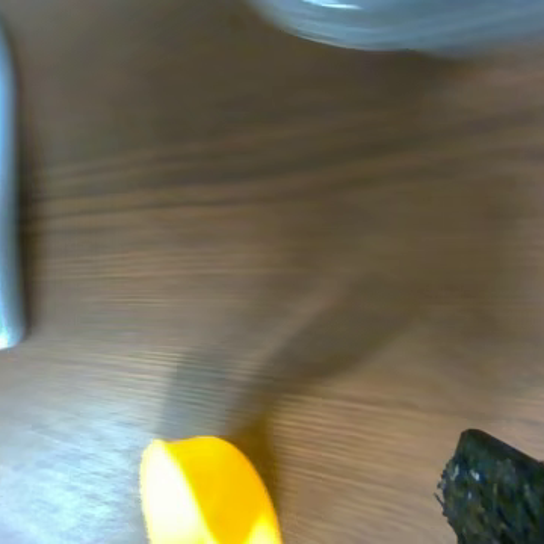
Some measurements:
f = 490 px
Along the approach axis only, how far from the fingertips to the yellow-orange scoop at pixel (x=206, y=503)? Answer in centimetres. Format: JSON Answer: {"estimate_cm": 3.6}
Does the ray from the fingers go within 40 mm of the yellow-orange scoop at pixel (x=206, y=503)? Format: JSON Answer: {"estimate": false}
